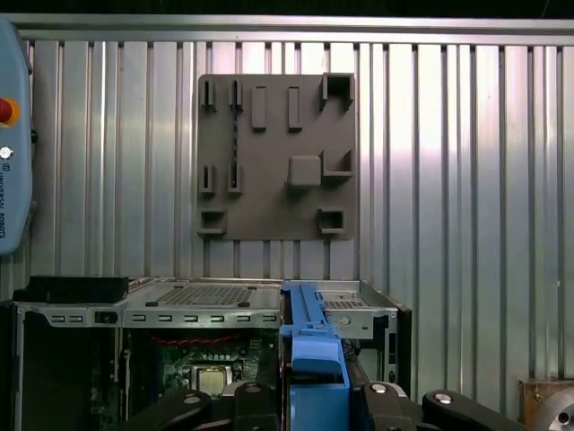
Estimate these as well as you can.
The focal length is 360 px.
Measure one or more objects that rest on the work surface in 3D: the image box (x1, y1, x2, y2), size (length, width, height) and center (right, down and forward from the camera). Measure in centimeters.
gray plastic fixture board: [197, 74, 357, 240], [21.2, 20.3, 14.5], [-1.2, -7.8, 40.1] cm

